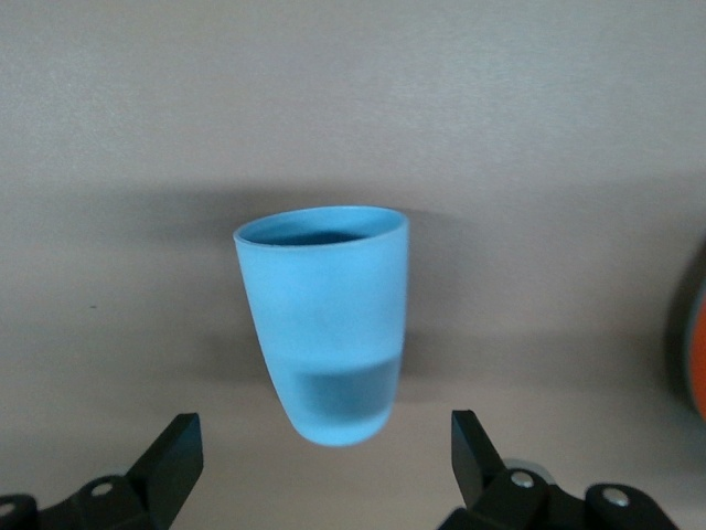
Prompt: how big is the light-blue cup near (324, 269) lengthwise
Report lengths in mm.
Response: 119

Prompt: Jaw opening for the light-blue cup near (324, 269) (mm)?
Response: 70

